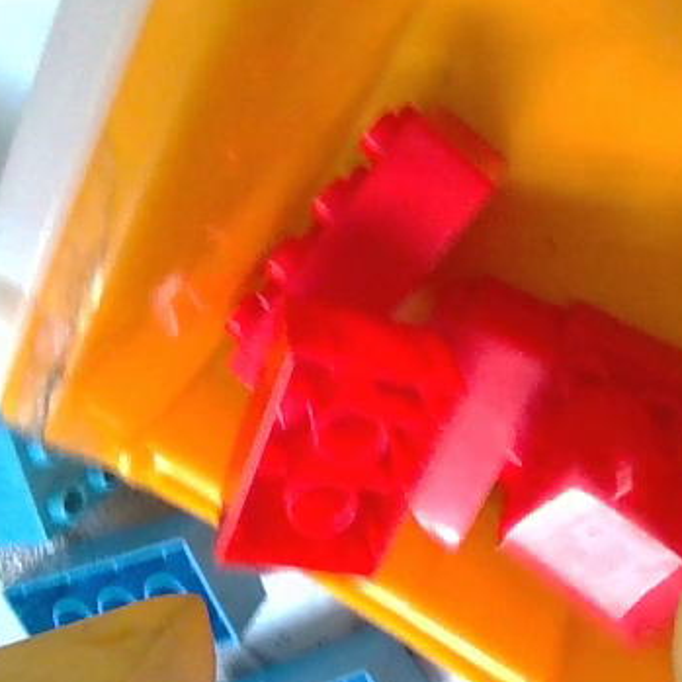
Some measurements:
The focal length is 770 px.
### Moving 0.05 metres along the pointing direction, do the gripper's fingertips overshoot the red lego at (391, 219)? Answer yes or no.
no

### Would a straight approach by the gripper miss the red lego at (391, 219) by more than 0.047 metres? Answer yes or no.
no

